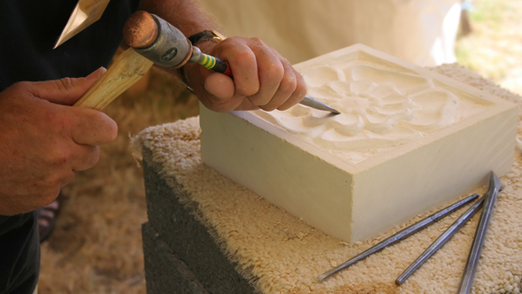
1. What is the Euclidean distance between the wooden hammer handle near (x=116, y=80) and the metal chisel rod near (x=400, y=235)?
approx. 32.3cm
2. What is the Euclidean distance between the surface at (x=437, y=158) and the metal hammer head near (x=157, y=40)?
approx. 33.8cm
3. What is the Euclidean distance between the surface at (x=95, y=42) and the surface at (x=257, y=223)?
approx. 26.9cm
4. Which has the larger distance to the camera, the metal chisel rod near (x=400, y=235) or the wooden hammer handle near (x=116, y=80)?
the metal chisel rod
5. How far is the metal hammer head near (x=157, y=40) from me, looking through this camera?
approx. 64.8cm
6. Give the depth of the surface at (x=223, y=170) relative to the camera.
approx. 92.2cm
